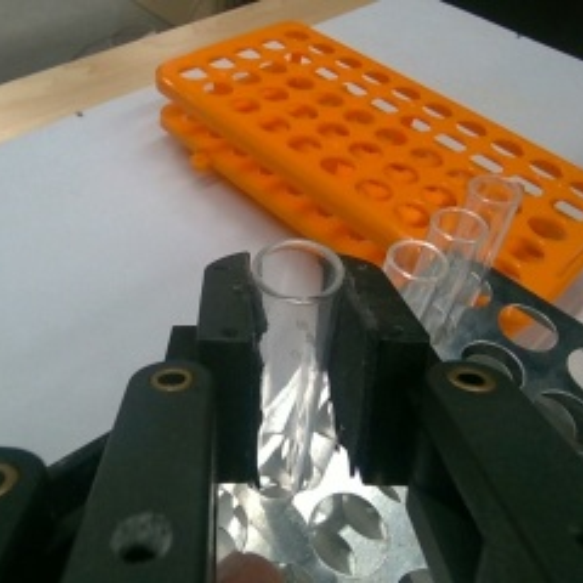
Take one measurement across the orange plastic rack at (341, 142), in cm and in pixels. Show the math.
Actual size ≈ 24.2 cm
Edge pixels: (171, 61), (579, 271)
Size in pixels = sqrt((579 - 171)^2 + (271 - 61)^2) = 459 px
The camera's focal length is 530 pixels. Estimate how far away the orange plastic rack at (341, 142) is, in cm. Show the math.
Depth = focal length * actual size / size in pixels = 530 * 24.2 / 459 = 27.9 cm
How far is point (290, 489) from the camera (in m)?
0.111
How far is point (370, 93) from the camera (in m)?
0.306
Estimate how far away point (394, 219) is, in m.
0.234
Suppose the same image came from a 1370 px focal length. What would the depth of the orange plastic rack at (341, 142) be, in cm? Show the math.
Depth = focal length * actual size / size in pixels = 1370 * 24.2 / 459 = 72.2 cm
